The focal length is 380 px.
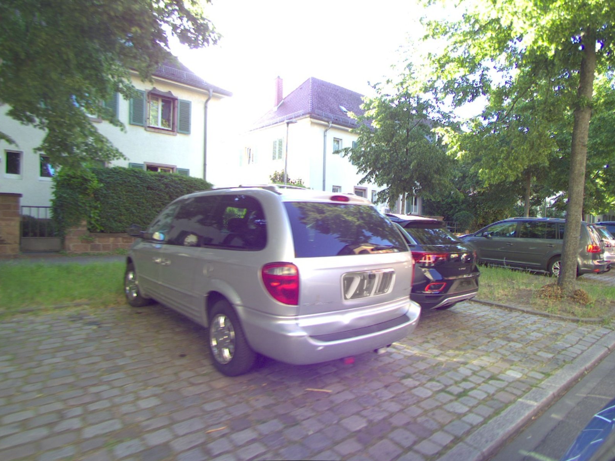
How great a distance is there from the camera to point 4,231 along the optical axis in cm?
908

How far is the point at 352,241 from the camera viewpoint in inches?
130

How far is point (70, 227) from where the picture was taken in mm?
9978

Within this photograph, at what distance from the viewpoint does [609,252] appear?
12.1 metres

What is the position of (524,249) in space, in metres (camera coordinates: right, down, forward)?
(6.30, 0.54, 11.24)

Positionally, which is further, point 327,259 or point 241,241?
point 241,241

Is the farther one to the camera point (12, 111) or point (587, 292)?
point (587, 292)

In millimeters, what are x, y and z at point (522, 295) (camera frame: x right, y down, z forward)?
(4064, 1177, 7302)

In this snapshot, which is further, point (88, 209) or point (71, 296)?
point (88, 209)

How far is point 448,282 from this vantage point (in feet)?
18.2

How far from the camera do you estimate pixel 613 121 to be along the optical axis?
601 inches

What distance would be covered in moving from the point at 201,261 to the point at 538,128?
6612 mm

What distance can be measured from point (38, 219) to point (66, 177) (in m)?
2.90

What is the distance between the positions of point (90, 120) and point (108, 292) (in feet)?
8.69

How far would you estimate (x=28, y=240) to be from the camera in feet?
31.8

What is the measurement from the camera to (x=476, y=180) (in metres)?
23.1

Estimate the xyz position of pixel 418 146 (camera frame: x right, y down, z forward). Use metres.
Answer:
(3.32, -2.44, 11.49)

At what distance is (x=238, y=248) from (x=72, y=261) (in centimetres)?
741

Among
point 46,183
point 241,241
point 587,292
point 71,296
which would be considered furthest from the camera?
point 46,183

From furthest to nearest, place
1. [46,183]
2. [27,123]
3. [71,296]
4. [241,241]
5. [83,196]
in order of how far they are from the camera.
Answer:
[46,183] > [83,196] > [27,123] > [71,296] > [241,241]

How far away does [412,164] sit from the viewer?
38.1 feet

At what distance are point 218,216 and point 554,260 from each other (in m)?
10.4

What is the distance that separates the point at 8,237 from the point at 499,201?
24.0 metres
